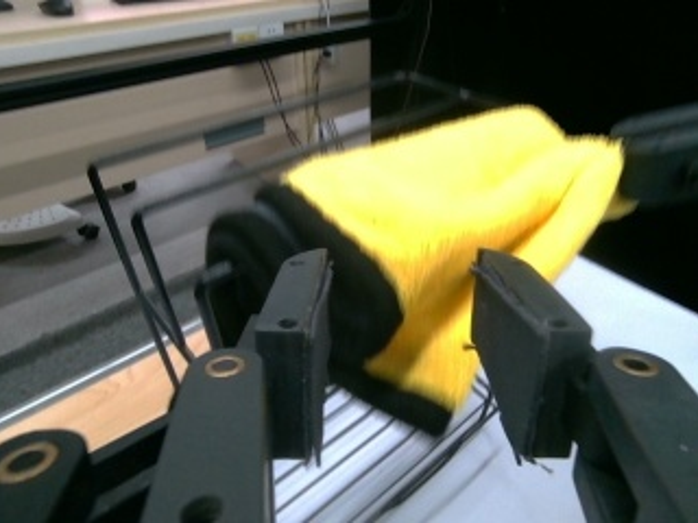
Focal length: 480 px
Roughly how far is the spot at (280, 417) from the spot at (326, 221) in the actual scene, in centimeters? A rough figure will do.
9cm
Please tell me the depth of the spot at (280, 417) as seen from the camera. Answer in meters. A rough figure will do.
0.08m
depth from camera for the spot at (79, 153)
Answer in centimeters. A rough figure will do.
124cm
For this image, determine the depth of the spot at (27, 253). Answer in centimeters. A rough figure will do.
161cm
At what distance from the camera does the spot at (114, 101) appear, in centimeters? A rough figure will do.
123cm
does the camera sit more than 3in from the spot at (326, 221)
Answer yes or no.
yes
